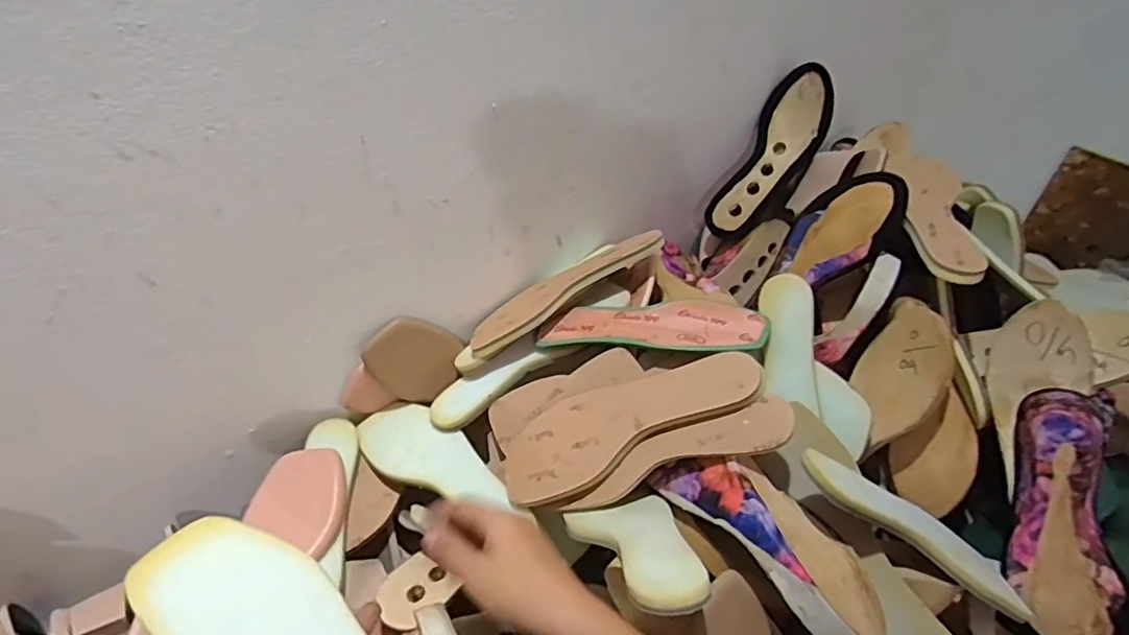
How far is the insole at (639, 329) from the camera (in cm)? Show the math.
Opposite edges: (552, 326), (769, 325)
Physical size ≈ 22.1 cm
Size in pixels = √((769 − 552)² + (326 − 325)²) = 217 px
Focal length ≈ 600 px
Depth = focal length × physical size ÷ size in pixels = 600 × 22.1 ÷ 217 = 61.1 cm
